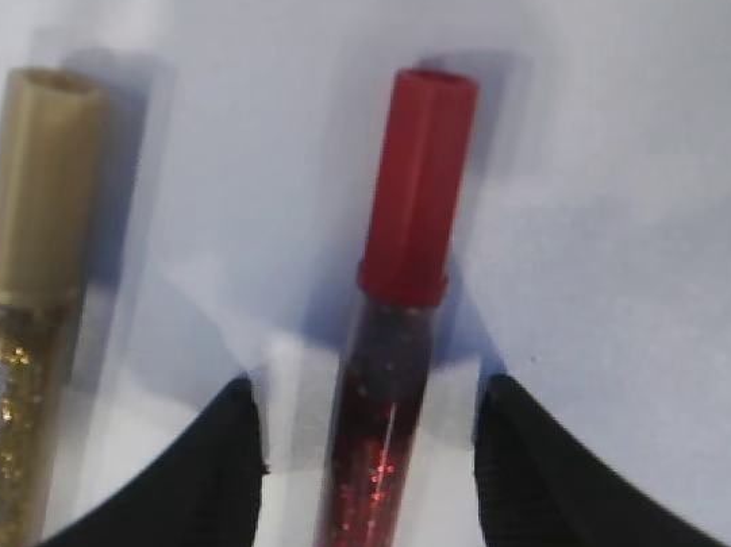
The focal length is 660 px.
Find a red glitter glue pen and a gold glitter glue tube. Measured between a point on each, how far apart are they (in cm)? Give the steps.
Red glitter glue pen: pixel (403, 280), depth ≈ 9.6 cm
Gold glitter glue tube: pixel (54, 111), depth ≈ 8.7 cm
Offset across the image ≈ 5.1 cm
Depth offset = 9.6 - 8.7 = 0.9 cm
Distance = √(offset across the image² + depth offset²) = √(5.1² + 0.9²) = 5.2 cm
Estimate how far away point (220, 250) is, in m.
0.106
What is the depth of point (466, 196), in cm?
10.2
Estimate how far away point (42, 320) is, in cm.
9.9
